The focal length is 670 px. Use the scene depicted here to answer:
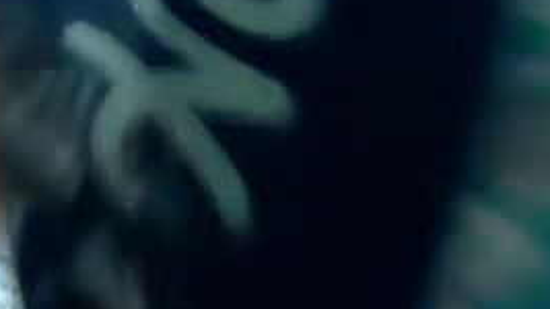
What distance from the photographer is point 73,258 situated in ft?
0.35

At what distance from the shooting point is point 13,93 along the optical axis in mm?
94

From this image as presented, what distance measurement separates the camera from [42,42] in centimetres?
9.1

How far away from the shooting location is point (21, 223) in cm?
10.3

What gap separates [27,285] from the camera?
107mm

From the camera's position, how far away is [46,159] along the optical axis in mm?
99

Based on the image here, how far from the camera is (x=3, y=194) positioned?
0.10 meters
